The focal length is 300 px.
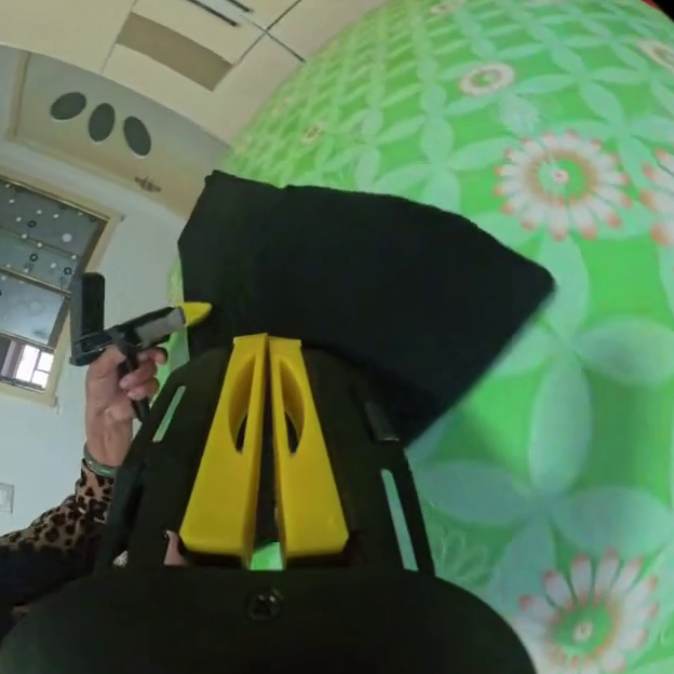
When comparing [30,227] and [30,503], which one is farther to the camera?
[30,227]

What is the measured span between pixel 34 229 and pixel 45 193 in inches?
13.00

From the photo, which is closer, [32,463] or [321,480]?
[321,480]

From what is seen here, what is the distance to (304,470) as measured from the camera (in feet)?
0.231

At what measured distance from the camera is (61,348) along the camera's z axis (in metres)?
1.394

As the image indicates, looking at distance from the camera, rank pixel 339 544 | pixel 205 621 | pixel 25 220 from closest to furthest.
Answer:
pixel 205 621 < pixel 339 544 < pixel 25 220

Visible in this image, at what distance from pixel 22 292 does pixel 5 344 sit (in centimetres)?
38.2

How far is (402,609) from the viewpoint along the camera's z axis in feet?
0.132

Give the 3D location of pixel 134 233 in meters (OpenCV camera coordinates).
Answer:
(-1.490, -0.851, 1.897)

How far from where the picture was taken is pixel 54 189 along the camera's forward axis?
4.883 ft

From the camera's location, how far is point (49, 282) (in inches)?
56.60

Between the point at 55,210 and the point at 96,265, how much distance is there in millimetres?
632

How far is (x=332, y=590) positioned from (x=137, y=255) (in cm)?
244.4

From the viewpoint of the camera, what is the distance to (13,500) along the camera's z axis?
887mm

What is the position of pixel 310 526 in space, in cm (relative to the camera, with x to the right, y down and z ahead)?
(-0.4, 4.2, 5.9)

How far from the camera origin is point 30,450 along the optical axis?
42.51 inches

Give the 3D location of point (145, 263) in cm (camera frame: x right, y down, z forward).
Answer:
(-139.3, -60.3, 192.0)

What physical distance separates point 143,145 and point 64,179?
74.4 centimetres

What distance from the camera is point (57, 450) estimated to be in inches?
48.04

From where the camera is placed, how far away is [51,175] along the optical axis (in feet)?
4.727

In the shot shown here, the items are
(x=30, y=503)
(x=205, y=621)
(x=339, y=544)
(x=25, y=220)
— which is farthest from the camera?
(x=25, y=220)

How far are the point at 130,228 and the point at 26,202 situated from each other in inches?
35.61

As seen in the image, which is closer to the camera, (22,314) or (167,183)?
(22,314)
